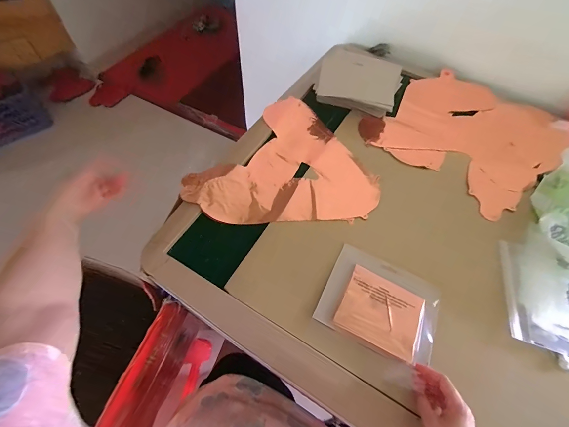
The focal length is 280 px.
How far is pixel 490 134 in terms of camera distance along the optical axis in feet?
2.46

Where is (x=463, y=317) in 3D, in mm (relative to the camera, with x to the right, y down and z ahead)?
(317, 183, 501)

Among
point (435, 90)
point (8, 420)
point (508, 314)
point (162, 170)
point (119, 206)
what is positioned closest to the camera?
point (8, 420)

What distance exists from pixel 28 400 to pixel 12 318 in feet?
0.34

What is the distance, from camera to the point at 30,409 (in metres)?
0.24

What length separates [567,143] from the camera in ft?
2.39

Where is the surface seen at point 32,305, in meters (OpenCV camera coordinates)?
(-0.290, 0.106, 0.326)

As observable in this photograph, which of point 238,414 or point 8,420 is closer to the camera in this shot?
point 8,420

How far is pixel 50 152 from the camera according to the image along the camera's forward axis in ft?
1.32

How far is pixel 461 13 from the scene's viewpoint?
0.79 m

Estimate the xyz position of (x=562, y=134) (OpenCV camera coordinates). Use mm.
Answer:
(729, -207, 743)

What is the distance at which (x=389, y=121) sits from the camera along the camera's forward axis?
2.553 ft

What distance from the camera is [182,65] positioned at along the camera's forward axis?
1175 mm

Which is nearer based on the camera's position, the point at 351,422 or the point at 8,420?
the point at 8,420

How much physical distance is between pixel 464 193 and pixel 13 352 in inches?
31.01

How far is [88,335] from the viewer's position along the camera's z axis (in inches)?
20.84

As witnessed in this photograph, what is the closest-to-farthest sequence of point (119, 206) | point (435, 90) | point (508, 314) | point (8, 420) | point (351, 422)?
1. point (8, 420)
2. point (351, 422)
3. point (508, 314)
4. point (119, 206)
5. point (435, 90)

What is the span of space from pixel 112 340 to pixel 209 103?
1.16 m

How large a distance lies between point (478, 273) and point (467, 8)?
2.369 feet

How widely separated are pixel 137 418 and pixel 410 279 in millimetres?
576

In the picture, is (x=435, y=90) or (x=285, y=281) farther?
(x=435, y=90)

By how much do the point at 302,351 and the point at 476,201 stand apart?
0.51 m

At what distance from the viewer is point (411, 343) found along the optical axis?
1.533 ft
